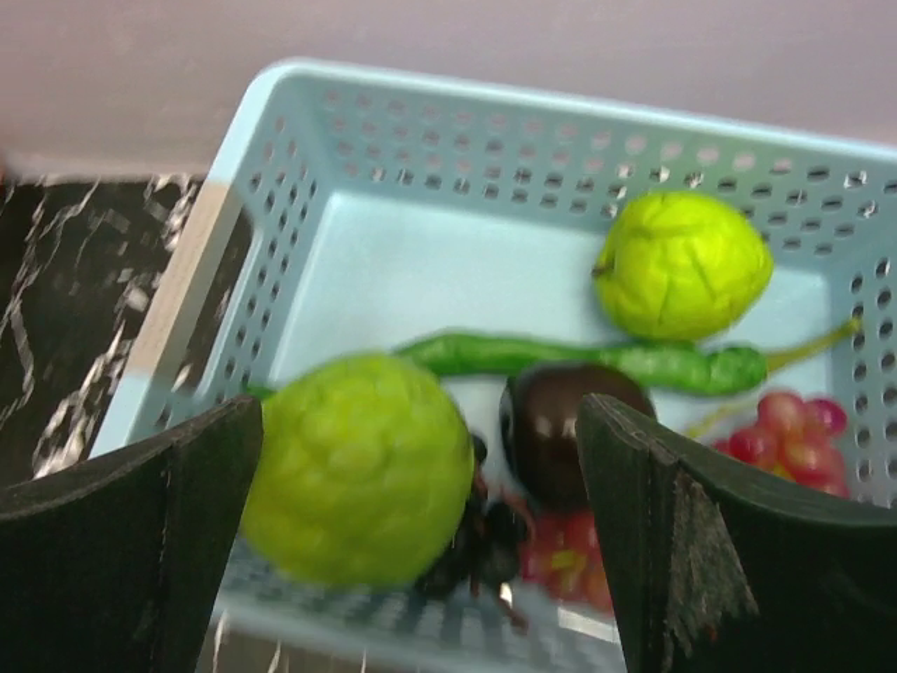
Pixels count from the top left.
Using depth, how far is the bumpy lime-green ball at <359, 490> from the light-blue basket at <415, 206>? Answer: It's about 19 centimeters.
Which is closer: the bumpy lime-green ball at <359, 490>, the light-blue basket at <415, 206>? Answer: The bumpy lime-green ball sits closer.
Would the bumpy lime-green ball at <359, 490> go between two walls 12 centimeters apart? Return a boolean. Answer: true
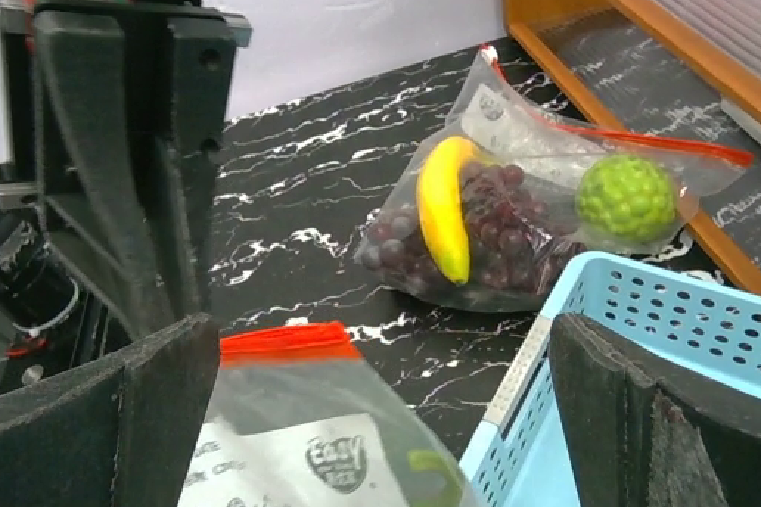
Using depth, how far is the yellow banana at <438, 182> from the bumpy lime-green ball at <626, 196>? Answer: It's about 14 centimeters.
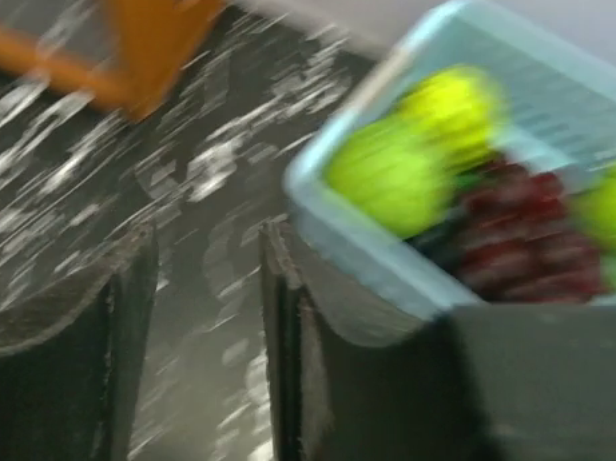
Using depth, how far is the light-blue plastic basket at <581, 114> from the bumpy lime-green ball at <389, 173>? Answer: It's about 20 centimeters.
